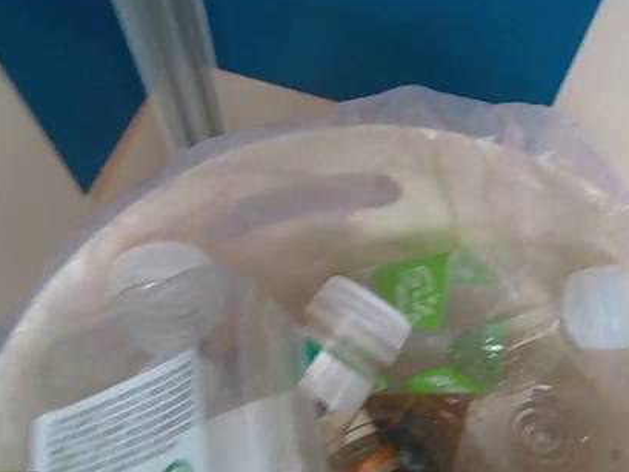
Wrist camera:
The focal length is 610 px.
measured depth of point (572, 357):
25 centimeters
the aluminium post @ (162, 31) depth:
43 centimeters
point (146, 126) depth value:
48 centimeters
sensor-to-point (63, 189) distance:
40 centimeters
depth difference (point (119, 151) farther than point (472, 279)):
18 centimeters
